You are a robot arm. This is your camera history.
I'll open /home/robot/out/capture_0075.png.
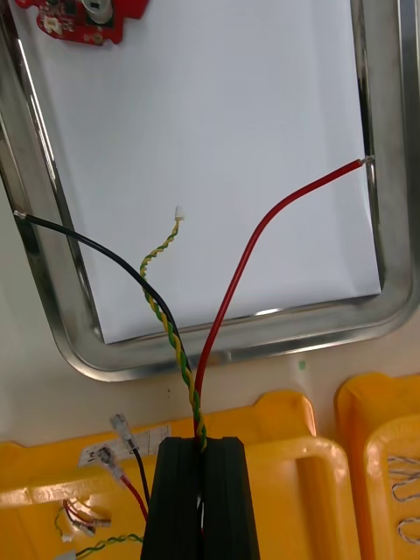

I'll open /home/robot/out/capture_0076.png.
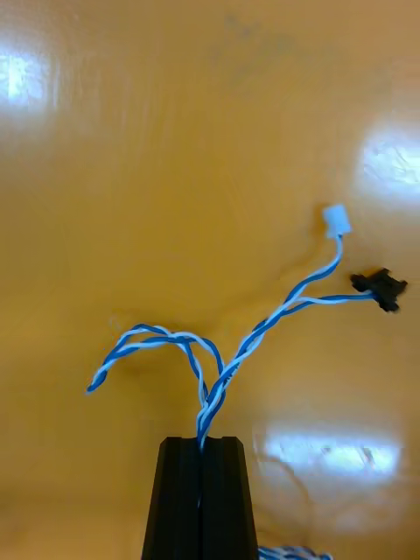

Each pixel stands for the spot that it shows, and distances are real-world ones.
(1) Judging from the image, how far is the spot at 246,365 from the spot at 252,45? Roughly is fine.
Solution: About 0.09 metres, straight-line.
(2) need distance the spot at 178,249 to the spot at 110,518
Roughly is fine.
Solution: 0.11 metres or so.
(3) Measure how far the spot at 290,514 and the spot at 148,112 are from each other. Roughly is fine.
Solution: My estimate is 0.15 metres.
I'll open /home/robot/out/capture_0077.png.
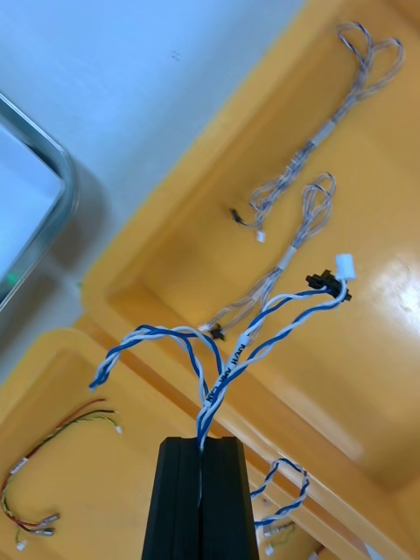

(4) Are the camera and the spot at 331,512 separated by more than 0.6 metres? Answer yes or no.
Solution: no
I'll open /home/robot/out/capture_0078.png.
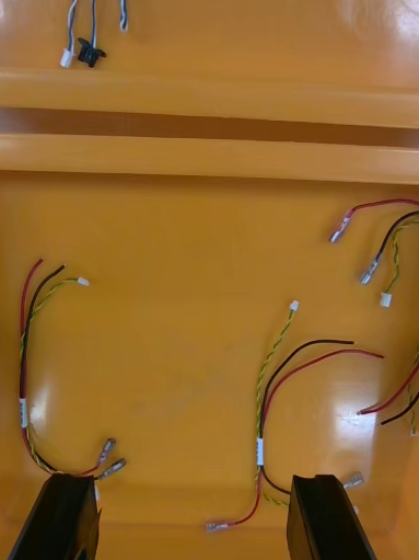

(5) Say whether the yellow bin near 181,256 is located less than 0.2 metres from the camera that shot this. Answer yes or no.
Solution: no
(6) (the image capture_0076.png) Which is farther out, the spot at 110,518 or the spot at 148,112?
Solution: The spot at 110,518 sits farther back.
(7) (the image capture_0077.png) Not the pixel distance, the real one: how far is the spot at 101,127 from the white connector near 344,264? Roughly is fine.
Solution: They're about 0.21 metres apart.
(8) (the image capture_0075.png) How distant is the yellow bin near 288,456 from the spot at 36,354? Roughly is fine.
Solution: 0.21 metres
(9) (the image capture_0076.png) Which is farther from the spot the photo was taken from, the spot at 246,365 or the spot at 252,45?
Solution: The more distant is the spot at 246,365.
